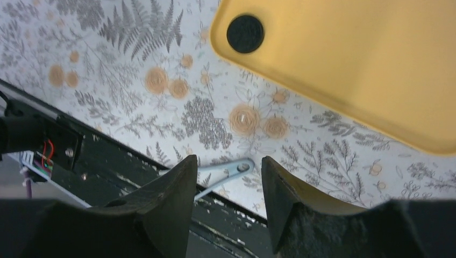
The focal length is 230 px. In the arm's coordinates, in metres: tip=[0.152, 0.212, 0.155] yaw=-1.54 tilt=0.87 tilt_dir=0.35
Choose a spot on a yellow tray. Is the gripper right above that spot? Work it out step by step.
Yellow tray: pixel (360, 53)
Going straight down, the gripper lands at: (272, 138)
Gap right in the image ≈ 0.096 m
Gap up in the image ≈ 0.096 m
Image right, in the arm's axes = (cos(yaw), sin(yaw)) = (cos(-1.54), sin(-1.54)) = (0.031, -1.000)
Image up, in the arm's axes = (-sin(yaw), cos(yaw)) = (1.000, 0.031)
Move = gap right × image right + gap up × image up = 0.096 × (0.031, -1.000) + 0.096 × (1.000, 0.031) = (0.099, -0.093) m
Goal = tip + move = (0.152, 0.212) + (0.099, -0.093) = (0.251, 0.119) m
Length of the move = √(0.099² + (-0.093)²) = 0.136 m
Lined up (within 0.02 m)? 0.136 ≥ 0.02, so no
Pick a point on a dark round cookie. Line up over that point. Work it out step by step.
Dark round cookie: pixel (244, 32)
Going straight down, the gripper lands at: (272, 138)
Gap right in the image ≈ -0.031 m
Gap up in the image ≈ 0.129 m
Image right, in the arm's axes = (cos(yaw), sin(yaw)) = (cos(-1.54), sin(-1.54)) = (0.031, -1.000)
Image up, in the arm's axes = (-sin(yaw), cos(yaw)) = (1.000, 0.031)
Move = gap right × image right + gap up × image up = -0.031 × (0.031, -1.000) + 0.129 × (1.000, 0.031) = (0.128, 0.035) m
Goal = tip + move = (0.152, 0.212) + (0.128, 0.035) = (0.280, 0.247) m
Length of the move = √(0.128² + 0.035²) = 0.133 m
Already lined up (within 0.02 m)? 0.133 ≥ 0.02, so no
